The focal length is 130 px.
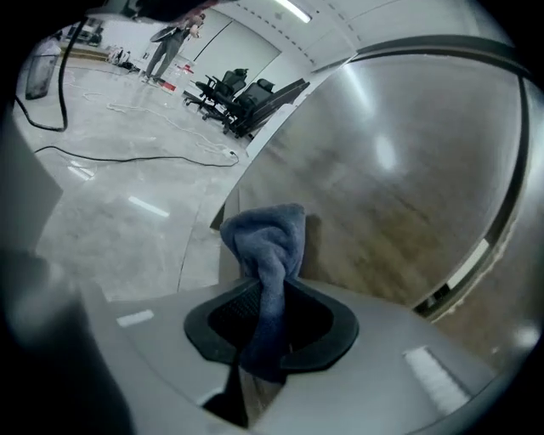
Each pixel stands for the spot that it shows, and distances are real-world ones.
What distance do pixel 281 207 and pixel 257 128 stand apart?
2634mm

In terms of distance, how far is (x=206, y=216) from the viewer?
45.0 cm

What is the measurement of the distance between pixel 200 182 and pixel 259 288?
0.61 metres

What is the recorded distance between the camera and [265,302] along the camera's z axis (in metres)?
0.09

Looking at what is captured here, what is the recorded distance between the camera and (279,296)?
0.09 m

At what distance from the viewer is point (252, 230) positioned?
0.391 ft

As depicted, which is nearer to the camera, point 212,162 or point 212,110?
point 212,162

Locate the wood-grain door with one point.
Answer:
(399, 171)

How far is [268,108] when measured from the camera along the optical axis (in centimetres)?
186.2

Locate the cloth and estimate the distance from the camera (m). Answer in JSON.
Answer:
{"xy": [265, 239], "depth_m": 0.111}

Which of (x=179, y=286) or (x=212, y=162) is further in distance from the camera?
(x=212, y=162)

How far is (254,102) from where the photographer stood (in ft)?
4.89

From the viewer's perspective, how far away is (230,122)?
1.75 metres

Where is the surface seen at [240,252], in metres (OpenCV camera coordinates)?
(-0.032, 0.035, 0.112)

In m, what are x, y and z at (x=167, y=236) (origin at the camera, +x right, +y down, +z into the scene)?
(-0.304, 0.062, 0.295)

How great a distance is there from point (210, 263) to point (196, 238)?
0.09 meters

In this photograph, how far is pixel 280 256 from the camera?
104 millimetres

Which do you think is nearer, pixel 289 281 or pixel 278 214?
pixel 289 281

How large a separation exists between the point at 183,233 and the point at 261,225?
34.9 centimetres
